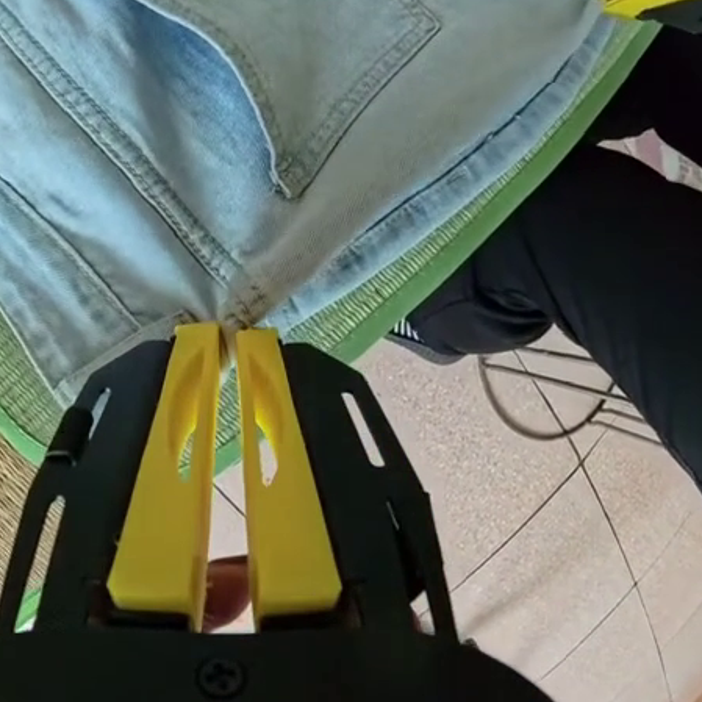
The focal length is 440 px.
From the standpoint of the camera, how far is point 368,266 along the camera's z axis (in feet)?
0.827

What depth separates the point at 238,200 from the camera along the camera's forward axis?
0.775 feet

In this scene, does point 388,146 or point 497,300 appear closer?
point 388,146

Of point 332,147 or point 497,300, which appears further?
point 497,300

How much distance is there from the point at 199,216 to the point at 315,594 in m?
0.221

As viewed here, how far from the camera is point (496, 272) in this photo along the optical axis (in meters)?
0.365

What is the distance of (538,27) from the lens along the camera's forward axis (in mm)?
273

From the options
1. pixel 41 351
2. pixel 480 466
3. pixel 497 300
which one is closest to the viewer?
pixel 41 351

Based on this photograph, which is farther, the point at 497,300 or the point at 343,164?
the point at 497,300

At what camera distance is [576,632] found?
3.992 ft

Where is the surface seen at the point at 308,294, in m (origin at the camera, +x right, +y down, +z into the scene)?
(-0.023, -0.031, 0.244)

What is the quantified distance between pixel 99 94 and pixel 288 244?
0.141 metres

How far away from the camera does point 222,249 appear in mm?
240

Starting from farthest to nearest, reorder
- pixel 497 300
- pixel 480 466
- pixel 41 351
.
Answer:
pixel 480 466 → pixel 497 300 → pixel 41 351

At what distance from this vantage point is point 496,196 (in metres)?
0.276

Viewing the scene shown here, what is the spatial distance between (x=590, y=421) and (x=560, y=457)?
0.379 feet

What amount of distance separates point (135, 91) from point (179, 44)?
0.039 meters

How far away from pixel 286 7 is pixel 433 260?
18.2 centimetres

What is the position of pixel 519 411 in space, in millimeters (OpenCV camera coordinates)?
(383, 132, 967)

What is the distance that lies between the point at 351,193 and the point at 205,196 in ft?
0.274

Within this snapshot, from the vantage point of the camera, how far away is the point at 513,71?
26.7cm

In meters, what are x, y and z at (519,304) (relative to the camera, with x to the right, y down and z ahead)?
(0.151, -0.040, 0.384)

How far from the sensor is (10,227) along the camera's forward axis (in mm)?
195
